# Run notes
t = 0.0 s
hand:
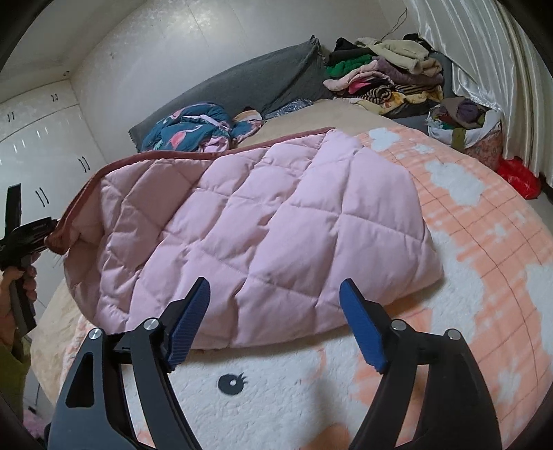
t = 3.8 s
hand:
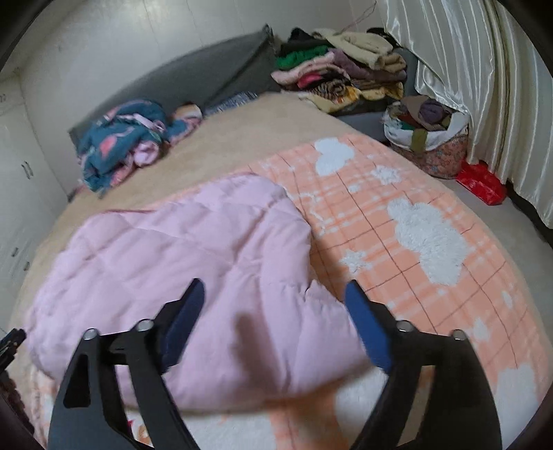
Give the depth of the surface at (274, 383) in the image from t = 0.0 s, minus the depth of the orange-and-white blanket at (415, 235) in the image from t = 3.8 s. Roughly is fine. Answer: -70 millimeters
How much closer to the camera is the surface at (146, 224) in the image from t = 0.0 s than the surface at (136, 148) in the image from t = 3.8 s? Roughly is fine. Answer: 580 millimeters
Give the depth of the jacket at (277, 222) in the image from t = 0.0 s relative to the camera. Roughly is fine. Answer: 191 millimeters
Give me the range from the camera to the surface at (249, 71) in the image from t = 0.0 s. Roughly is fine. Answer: 1544 millimeters
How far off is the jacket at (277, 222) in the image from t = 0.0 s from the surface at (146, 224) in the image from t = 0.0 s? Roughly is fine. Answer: 173 millimeters
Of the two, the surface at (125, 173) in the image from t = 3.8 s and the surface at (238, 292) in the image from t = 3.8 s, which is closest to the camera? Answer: The surface at (238, 292) in the image from t = 3.8 s
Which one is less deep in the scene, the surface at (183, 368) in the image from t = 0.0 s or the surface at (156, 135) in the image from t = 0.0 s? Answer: The surface at (183, 368) in the image from t = 0.0 s
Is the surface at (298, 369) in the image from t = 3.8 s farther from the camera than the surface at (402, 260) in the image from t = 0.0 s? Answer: No
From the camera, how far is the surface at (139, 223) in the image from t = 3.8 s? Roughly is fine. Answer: 241 millimeters
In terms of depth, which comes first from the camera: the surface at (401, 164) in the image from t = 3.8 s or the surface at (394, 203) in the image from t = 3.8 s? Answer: The surface at (394, 203) in the image from t = 3.8 s
